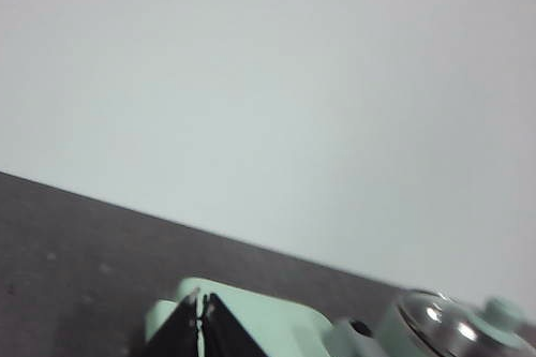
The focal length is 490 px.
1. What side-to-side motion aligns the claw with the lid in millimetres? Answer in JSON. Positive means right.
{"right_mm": 237}
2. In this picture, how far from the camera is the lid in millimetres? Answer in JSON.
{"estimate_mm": 429}
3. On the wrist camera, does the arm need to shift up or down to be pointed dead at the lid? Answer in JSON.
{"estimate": "down"}
